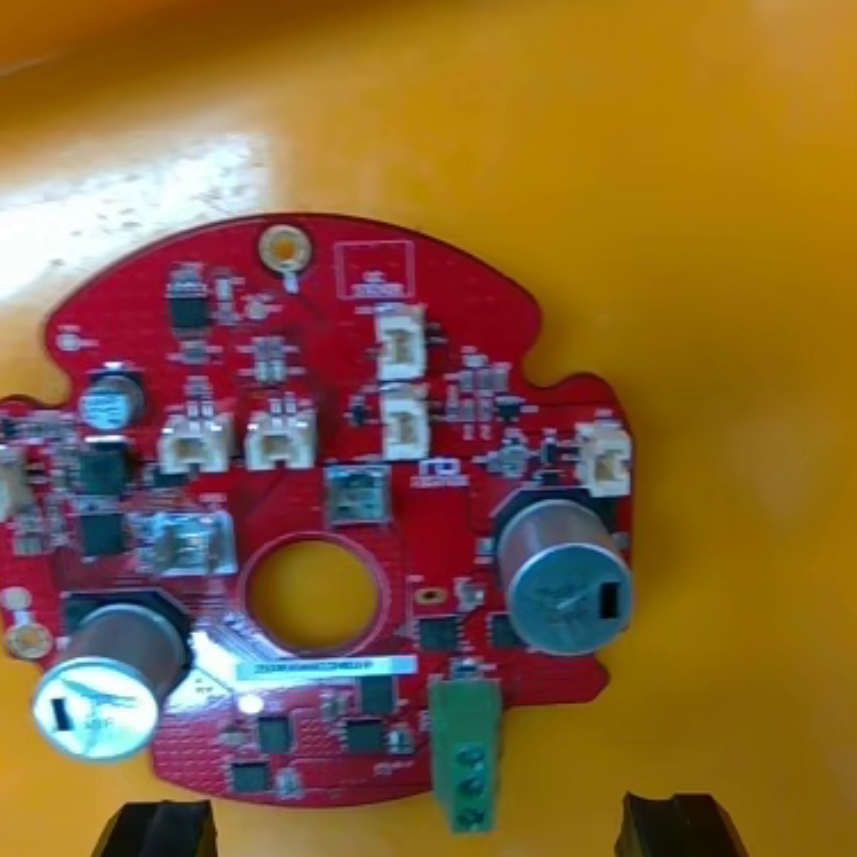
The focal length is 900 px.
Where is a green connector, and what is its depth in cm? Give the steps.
Location: (464, 722)
Edge pixels: (465, 681), (465, 832)
Size in the image = 832 - 681 = 151 px
True size ~ 2.0 cm
Distance from the camera = focal length * true size / size in the image = 900 * 2.0 / 151 = 11.9 cm
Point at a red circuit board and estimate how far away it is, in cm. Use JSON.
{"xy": [319, 340], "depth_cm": 11.7}
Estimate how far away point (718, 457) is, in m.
0.134
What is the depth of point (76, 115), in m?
0.125
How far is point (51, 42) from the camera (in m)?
0.122
